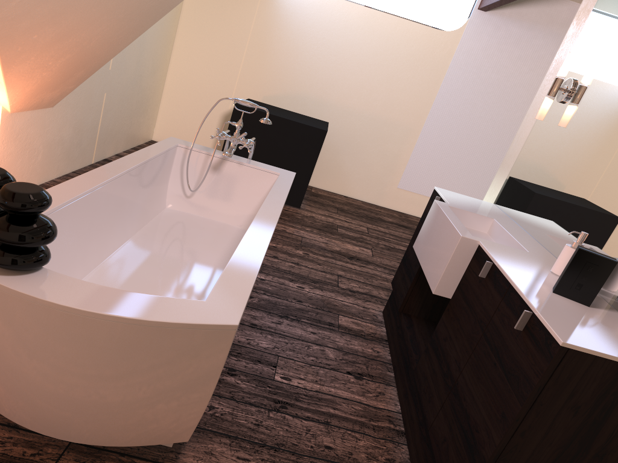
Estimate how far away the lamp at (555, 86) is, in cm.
264.8
